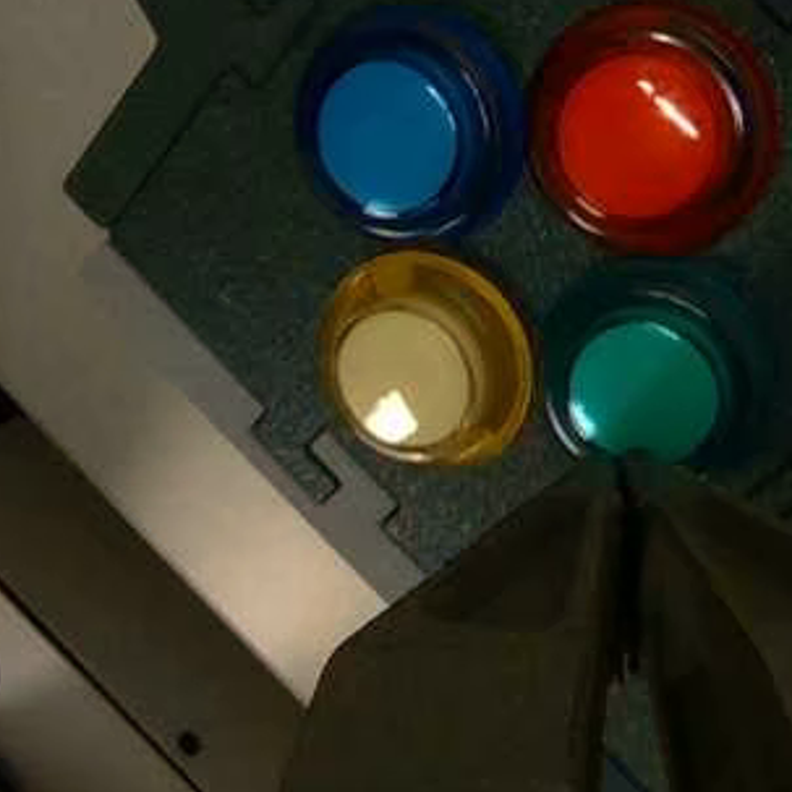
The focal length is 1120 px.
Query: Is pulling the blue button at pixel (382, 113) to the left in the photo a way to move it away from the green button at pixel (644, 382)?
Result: Yes
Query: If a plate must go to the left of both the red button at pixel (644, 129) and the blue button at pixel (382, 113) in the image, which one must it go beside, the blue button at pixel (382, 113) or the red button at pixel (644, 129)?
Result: The blue button
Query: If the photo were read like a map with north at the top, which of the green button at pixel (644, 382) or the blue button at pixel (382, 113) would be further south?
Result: The green button
